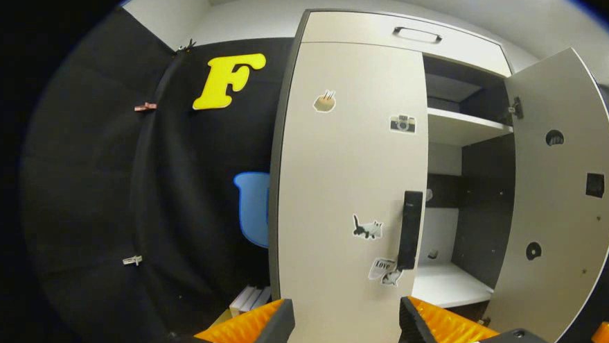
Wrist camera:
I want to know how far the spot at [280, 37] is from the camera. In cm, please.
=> About 84.3 cm.
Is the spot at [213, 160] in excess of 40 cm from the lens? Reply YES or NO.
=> YES.
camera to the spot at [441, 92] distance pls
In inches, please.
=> About 22.1 in.
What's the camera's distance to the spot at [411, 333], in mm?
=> About 82 mm.
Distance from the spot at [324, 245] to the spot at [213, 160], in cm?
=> About 63.1 cm.
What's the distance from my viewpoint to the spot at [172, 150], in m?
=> About 0.797 m.
